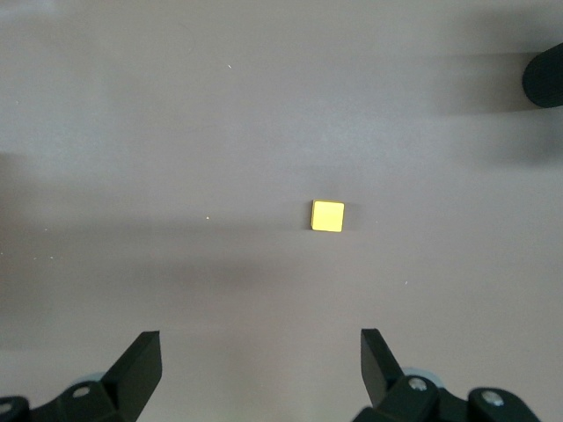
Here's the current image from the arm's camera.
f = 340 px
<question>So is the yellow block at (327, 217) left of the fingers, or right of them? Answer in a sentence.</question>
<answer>Relative to the gripper, the yellow block at (327, 217) is on the right.</answer>
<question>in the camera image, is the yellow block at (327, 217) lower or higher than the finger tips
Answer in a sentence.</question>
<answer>In the camera image, the yellow block at (327, 217) appears higher than the finger tips.</answer>
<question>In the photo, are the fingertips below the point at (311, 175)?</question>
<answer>Yes.</answer>
